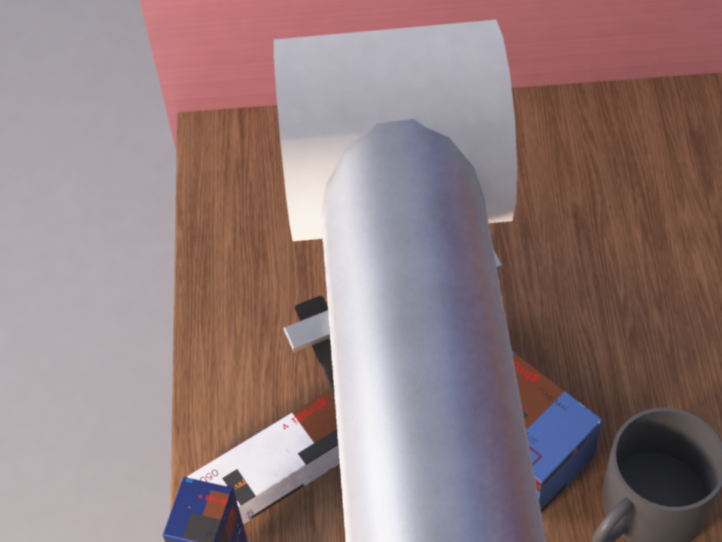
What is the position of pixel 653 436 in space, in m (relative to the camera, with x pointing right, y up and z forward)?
(0.239, -0.135, 1.121)

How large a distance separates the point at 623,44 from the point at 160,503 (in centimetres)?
111.9

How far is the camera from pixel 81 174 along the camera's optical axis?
247.5 centimetres

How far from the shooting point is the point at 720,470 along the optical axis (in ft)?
3.49

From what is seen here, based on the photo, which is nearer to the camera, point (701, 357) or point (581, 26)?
point (701, 357)

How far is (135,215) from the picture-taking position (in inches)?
95.23

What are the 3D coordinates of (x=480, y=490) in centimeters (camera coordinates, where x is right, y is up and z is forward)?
(4.1, -7.5, 47.1)

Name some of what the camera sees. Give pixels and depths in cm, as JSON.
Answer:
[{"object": "mug", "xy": [662, 475], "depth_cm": 113.4}]

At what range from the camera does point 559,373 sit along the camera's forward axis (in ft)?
3.92

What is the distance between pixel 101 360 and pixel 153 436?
17.1cm

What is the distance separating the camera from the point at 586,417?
1.09 meters

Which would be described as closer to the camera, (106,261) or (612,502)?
(612,502)

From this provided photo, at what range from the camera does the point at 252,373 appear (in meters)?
1.21

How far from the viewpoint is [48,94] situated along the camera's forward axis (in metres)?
2.58

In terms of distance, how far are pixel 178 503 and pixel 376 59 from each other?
436 mm

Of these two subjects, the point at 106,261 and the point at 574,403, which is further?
the point at 106,261

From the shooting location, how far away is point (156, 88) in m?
2.58

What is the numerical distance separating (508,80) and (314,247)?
2.301 feet
